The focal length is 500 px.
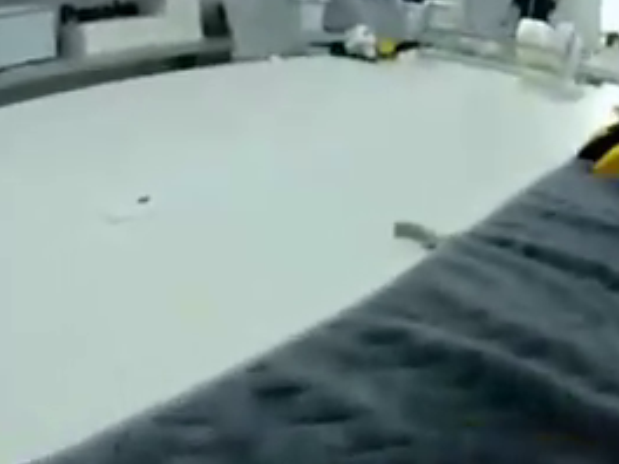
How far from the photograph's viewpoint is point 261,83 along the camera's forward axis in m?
0.868

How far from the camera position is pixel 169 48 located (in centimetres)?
227.3

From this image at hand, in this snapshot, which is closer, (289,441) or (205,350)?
(289,441)

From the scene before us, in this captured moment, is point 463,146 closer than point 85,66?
Yes

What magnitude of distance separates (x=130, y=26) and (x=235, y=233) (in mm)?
2240

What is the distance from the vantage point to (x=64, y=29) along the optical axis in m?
2.087

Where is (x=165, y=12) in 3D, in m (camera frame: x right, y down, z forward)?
(-0.675, -1.131, 2.299)

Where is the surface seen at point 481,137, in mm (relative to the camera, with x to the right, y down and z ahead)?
(217, -115, 582)

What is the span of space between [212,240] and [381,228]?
0.110 metres

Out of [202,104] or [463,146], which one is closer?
[463,146]

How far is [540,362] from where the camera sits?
0.205 metres

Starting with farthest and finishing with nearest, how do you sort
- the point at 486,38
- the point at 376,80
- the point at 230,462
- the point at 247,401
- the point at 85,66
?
the point at 85,66 → the point at 486,38 → the point at 376,80 → the point at 247,401 → the point at 230,462

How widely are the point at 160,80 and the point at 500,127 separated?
0.628 m

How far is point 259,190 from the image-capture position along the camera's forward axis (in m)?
0.380

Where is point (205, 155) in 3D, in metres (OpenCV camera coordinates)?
(-0.096, -0.072, 0.455)

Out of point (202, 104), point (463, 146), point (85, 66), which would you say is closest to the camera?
point (463, 146)

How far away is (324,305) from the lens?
244mm

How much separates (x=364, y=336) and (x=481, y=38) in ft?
4.349

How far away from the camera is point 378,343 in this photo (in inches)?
8.36

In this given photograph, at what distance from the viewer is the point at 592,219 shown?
0.364 meters

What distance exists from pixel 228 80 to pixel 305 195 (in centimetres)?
58.2

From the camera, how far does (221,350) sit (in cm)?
20.8

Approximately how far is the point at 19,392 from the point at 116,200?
0.208 m
